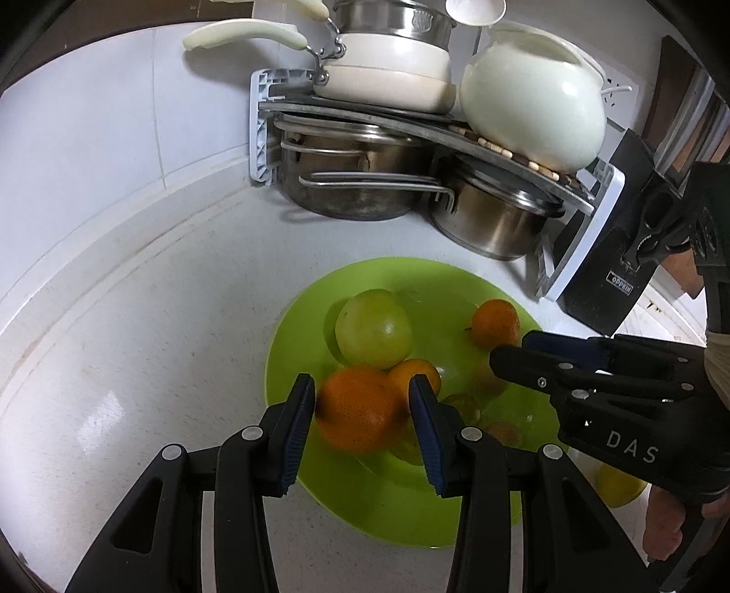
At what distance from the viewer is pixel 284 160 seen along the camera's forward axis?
28.2 centimetres

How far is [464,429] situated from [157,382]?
0.189m

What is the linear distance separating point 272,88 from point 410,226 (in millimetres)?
251

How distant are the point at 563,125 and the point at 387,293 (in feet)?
0.674

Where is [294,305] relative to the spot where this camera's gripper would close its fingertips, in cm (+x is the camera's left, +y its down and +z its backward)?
(4.6, -3.7, -5.8)

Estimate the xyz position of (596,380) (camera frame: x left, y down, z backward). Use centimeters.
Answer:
(-8.9, 2.7, -7.6)

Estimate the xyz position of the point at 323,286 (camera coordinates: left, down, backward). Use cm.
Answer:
(2.9, -1.7, -20.6)

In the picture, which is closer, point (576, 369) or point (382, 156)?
point (576, 369)

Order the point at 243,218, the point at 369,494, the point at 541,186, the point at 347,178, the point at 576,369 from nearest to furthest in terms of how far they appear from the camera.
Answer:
the point at 576,369 → the point at 369,494 → the point at 541,186 → the point at 347,178 → the point at 243,218

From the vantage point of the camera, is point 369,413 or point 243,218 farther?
point 243,218

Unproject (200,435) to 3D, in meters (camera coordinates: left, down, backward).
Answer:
(0.097, 0.077, -0.137)

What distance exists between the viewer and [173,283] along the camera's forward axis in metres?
0.213

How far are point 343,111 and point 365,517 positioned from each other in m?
0.316

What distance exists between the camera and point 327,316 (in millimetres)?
196

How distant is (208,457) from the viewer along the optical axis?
6.6cm

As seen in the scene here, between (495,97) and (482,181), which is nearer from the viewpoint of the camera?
(495,97)

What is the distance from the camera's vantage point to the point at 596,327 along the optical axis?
247 millimetres

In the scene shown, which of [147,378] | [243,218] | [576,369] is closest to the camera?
[576,369]

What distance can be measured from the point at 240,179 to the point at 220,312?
0.226 metres

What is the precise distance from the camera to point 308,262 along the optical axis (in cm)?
25.6

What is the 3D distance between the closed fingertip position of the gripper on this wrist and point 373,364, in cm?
2.9

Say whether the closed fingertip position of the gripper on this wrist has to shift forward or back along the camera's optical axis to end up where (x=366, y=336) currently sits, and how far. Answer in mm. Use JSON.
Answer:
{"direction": "forward", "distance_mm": 25}

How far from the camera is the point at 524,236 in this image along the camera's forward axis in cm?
28.3

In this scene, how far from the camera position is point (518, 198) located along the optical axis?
239 mm

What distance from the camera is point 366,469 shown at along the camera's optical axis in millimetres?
132

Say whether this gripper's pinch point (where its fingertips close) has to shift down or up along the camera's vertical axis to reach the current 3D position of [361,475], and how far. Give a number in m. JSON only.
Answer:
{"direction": "down", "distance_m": 0.052}

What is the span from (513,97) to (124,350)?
369 mm
